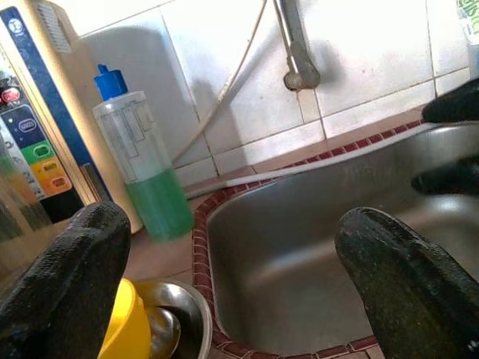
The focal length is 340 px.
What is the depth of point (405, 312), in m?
0.070
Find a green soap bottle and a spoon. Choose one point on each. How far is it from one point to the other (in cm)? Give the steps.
Green soap bottle: pixel (130, 130), depth: about 35.7 cm
Spoon: pixel (165, 325), depth: about 22.9 cm
Offset in the image plane: about 16.8 cm
Depth offset = 35.7 - 22.9 = 12.8 cm
Straight-line distance = sqrt(offset in the image plane^2 + depth offset^2) = sqrt(16.8^2 + 12.8^2) = 21.1 cm
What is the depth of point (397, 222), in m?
0.084
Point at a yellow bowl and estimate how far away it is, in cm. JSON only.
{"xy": [124, 353], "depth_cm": 17.9}
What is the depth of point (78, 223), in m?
0.085
